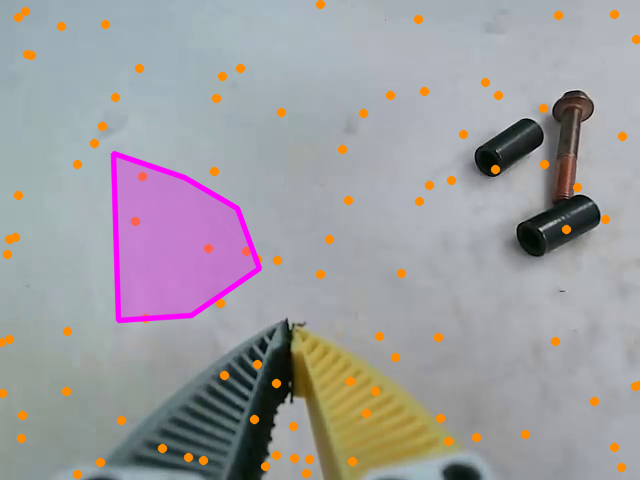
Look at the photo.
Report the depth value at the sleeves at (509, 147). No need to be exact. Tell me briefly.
The camera is 227 mm from the sleeves at (509, 147).
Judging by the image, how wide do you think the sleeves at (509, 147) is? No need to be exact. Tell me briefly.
Somewhere near 17 mm.
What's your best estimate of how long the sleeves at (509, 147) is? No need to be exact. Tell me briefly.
Roughly 37 mm.
